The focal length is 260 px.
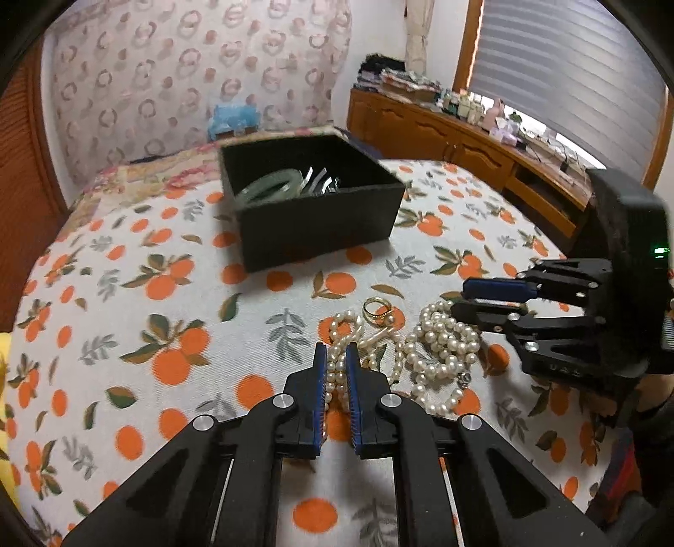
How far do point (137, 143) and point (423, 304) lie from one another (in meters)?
2.121

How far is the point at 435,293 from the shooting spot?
0.192m

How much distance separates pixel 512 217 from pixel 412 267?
0.783ft

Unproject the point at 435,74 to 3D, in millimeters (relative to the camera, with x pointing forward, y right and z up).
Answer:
(1402, 768, 1647)

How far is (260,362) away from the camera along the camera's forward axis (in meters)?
0.140

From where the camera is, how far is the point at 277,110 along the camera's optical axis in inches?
64.34

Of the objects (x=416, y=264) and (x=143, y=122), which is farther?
(x=143, y=122)

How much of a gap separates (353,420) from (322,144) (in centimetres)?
26.3

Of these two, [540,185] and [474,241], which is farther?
[540,185]

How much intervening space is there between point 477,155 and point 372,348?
4.578 feet

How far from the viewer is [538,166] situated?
0.892 meters

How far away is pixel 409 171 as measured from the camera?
339mm

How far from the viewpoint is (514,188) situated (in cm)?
98.8

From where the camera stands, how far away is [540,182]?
941mm

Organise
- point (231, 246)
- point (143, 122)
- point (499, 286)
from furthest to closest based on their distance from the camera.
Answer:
point (143, 122)
point (231, 246)
point (499, 286)

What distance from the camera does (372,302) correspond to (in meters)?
0.178

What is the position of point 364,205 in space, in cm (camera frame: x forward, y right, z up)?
(18.2, 2.0, 5.8)

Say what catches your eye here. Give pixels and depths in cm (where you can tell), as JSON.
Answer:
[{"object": "black box", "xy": [311, 211], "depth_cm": 16.4}, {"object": "orange-print cloth", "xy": [126, 294], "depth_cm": 15.3}, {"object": "small pearl strand", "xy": [341, 374]}, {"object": "green bangle", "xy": [269, 189]}, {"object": "gold ring", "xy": [376, 310]}]
